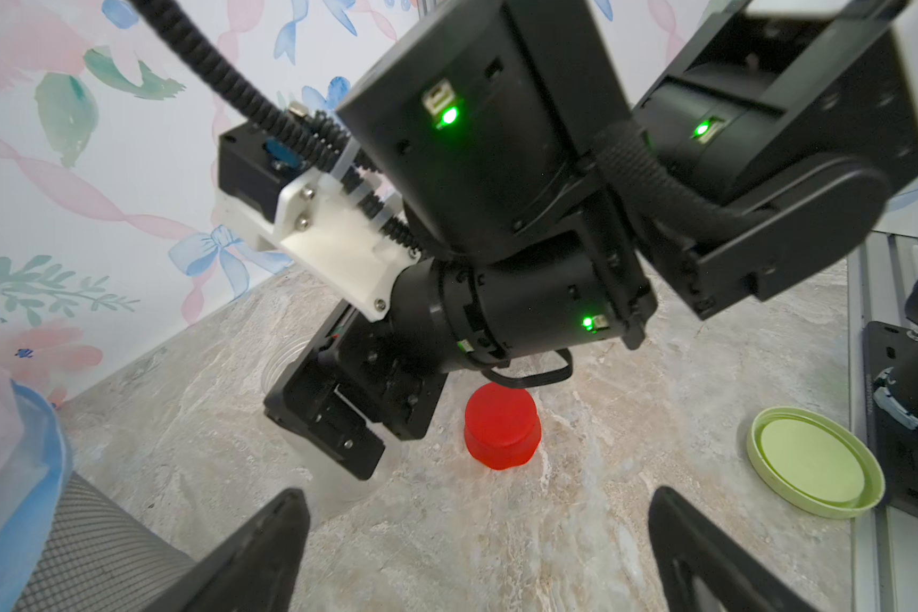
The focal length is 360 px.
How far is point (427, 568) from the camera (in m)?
0.26
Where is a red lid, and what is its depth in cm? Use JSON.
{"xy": [501, 435], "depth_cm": 30.2}
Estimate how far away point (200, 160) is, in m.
0.49
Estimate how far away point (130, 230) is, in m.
0.46
